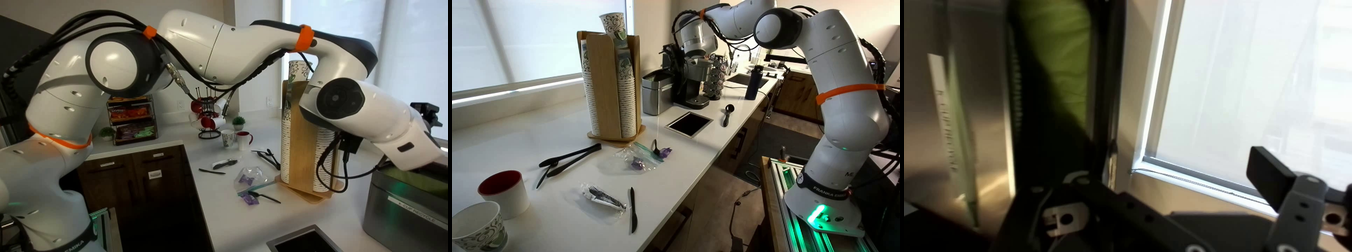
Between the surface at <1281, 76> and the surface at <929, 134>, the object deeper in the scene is the surface at <1281, 76>.
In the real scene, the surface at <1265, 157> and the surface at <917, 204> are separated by 31.0 cm, point to point.
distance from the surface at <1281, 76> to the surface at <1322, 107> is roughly 12.7 cm
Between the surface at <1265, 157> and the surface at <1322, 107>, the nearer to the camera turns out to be the surface at <1265, 157>.
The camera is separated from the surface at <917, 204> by 25.3 cm.
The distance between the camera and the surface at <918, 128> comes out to 20.2 cm.
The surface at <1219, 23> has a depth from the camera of 69.4 cm.
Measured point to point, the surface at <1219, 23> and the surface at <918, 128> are 70.0 cm apart.
